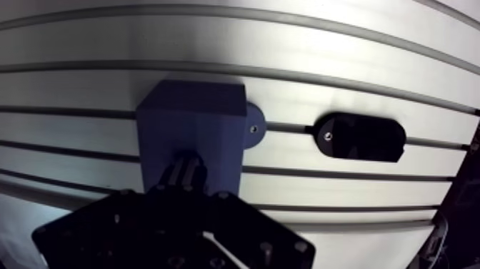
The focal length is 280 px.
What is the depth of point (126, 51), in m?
0.22
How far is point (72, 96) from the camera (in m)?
0.24
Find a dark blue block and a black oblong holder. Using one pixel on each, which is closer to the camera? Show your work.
Dark blue block: pixel (191, 112), depth ≈ 17.4 cm
Black oblong holder: pixel (353, 137), depth ≈ 23.4 cm
Depths: 17.4 < 23.4
Answer: dark blue block
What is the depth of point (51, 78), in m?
0.23
